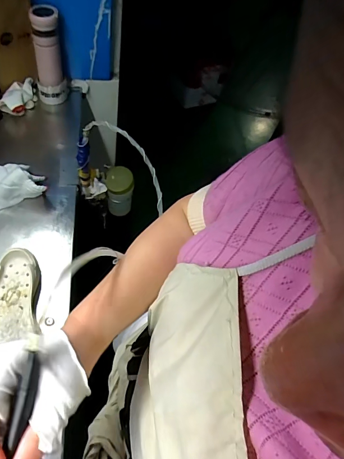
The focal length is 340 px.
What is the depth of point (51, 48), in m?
0.837
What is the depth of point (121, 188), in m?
0.890
